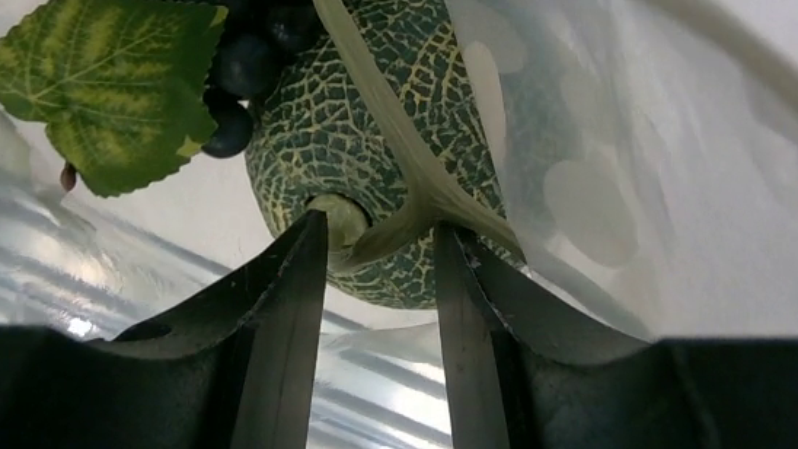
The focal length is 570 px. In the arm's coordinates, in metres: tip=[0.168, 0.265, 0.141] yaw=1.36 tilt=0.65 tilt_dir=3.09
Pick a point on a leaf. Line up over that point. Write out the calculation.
Leaf: at (104, 67)
Going straight down, the gripper lands at: (379, 218)
Error right in the image ≈ -0.069 m
Error up in the image ≈ 0.039 m
Image right, in the arm's axes = (cos(yaw), sin(yaw)) = (cos(1.36), sin(1.36)) = (0.209, 0.978)
Image up, in the arm's axes = (-sin(yaw), cos(yaw)) = (-0.978, 0.209)
Move = error right × image right + error up × image up = -0.069 × (0.209, 0.978) + 0.039 × (-0.978, 0.209) = (-0.053, -0.059) m
Goal = tip + move = (0.168, 0.265) + (-0.053, -0.059) = (0.115, 0.206) m
Length of the move = √((-0.053)² + (-0.059)²) = 0.079 m
Lined up to begin with (within 0.02 m)? 0.079 ≥ 0.02, so no
